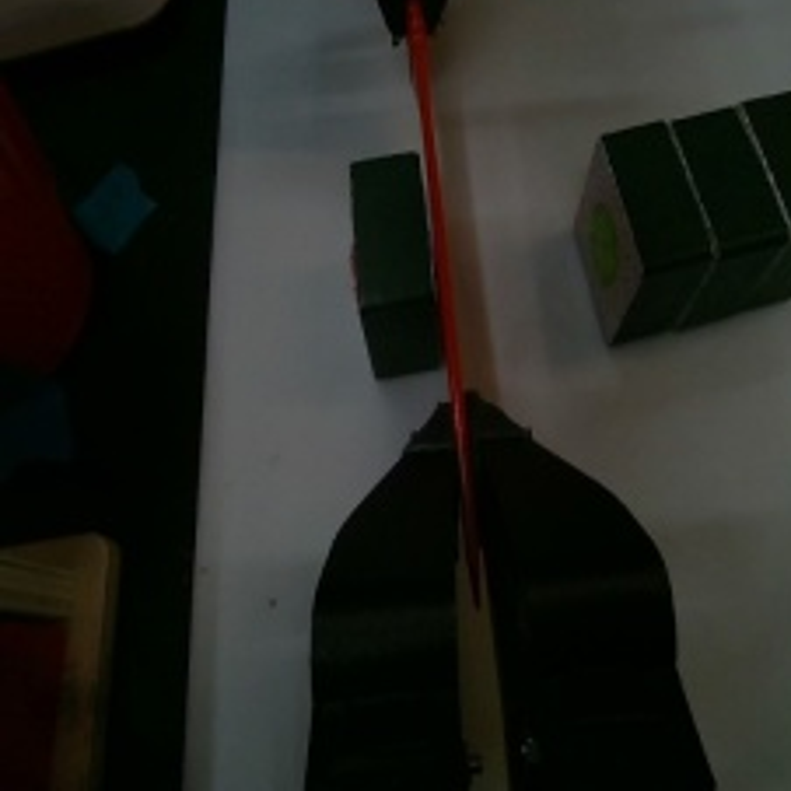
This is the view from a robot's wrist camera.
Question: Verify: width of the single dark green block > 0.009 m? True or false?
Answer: true

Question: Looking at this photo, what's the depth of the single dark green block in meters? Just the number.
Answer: 0.147

